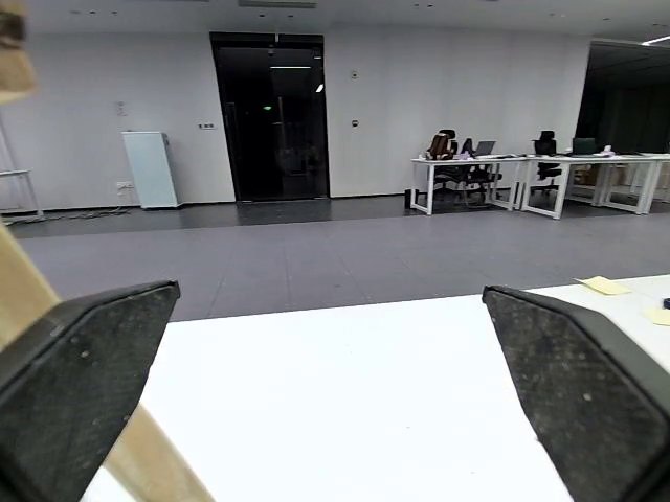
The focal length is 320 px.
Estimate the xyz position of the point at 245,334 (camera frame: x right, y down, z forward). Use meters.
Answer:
(-0.099, 0.073, 0.355)

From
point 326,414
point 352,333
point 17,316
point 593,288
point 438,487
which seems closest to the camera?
point 17,316

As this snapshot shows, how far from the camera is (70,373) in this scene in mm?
59

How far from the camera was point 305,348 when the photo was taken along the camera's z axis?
0.328 m

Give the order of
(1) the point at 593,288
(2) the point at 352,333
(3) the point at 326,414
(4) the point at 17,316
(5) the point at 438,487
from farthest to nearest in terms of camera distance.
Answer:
(1) the point at 593,288 → (2) the point at 352,333 → (3) the point at 326,414 → (5) the point at 438,487 → (4) the point at 17,316

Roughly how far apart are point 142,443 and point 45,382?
102 mm

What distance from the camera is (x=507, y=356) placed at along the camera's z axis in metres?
0.087

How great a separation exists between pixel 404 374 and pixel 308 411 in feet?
0.309

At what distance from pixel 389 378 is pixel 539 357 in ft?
0.739

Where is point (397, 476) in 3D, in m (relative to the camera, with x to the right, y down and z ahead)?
(0.041, 0.133, 0.204)

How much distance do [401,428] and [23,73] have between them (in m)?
0.277

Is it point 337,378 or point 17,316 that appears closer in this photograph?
point 17,316

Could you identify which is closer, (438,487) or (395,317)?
(438,487)

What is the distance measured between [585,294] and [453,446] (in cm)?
34.6

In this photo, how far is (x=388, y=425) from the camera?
0.788 feet

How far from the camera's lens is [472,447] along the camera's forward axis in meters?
0.222

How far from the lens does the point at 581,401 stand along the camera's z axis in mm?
62

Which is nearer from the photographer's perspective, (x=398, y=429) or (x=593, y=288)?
(x=398, y=429)

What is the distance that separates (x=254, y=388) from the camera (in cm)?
27.8

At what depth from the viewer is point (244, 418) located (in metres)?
0.247

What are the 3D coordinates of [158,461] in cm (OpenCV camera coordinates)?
(-7.7, 8.5, 14.0)

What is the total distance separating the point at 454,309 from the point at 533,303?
33.9 centimetres

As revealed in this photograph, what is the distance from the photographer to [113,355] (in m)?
0.072
